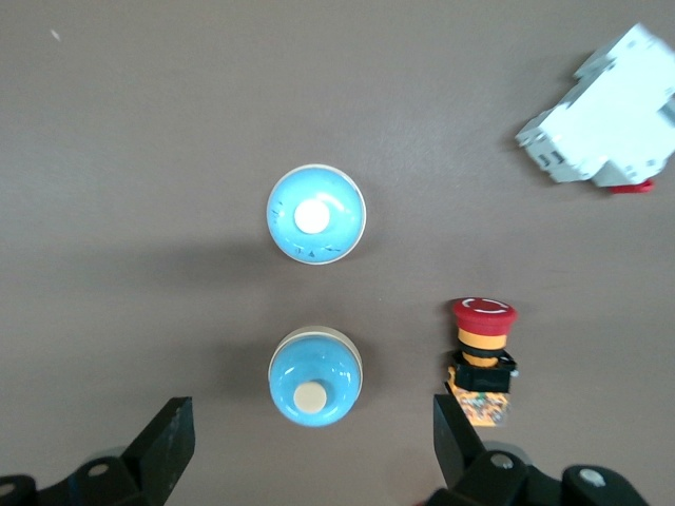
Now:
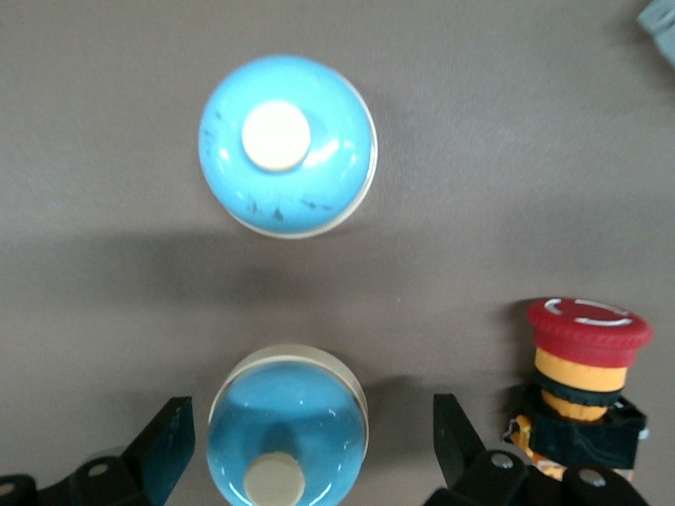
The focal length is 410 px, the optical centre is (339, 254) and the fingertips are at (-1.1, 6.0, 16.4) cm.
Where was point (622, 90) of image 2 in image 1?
[509, 176]
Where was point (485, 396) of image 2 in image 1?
[432, 357]
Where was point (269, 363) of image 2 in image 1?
[305, 335]
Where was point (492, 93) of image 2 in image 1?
[434, 178]
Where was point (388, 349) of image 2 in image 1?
[374, 328]
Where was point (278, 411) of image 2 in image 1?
[311, 361]
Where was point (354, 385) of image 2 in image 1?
[354, 349]
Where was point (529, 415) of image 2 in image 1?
[454, 366]
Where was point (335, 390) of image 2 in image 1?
[343, 351]
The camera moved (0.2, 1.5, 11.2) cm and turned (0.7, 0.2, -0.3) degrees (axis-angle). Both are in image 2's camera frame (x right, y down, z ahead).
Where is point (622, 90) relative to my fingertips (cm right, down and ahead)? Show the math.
In image 1: (509, 176)
Lens distortion: small
Without the rotation = (509, 176) rotated by (-0.7, -0.2, 0.3) degrees = (507, 182)
Parallax in x = 507 - 622 = -115 px
Pixels from centre = 507 - 339 = 168 px
Depth = (focal length * move right - pixels from centre * move ahead) / parallax = (410 * 0.2 - 168 * 11.2) / (-115) = (82 - 1881.6) / (-115) = -1799.6 / (-115) = 15.6 cm
Right of the camera ~ 10.9 cm
Down from the camera ~ -6.4 cm
Offset = (right, down, depth) - fingertips = (10.9, -6.4, 15.6) - (-1.1, 6.0, 16.4) = (12.0, -12.4, -0.8) cm
Between the fingers? no
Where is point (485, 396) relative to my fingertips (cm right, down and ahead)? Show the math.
In image 1: (432, 357)
Lens distortion: small
Without the rotation = (432, 357) rotated by (-0.7, -0.2, 0.3) degrees = (430, 363)
Parallax in x = 430 - 485 = -55 px
Pixels from centre = 430 - 339 = 91 px
Depth = (focal length * move right - pixels from centre * move ahead) / parallax = (410 * 0.2 - 91 * 11.2) / (-55) = (82 - 1019.2) / (-55) = -937.2 / (-55) = 17.0 cm
Right of the camera = (x - centre x) * depth / focal length = (485 - 339) * 17.0 / 410 = 6.1 cm
Down from the camera = (y - centre y) * depth / focal length = (396 - 254) * 17.0 / 410 = 5.9 cm
Offset = (right, down, depth) - fingertips = (6.1, 5.9, 17.0) - (-1.1, 6.0, 16.4) = (7.2, -0.1, 0.6) cm
Between the fingers? no
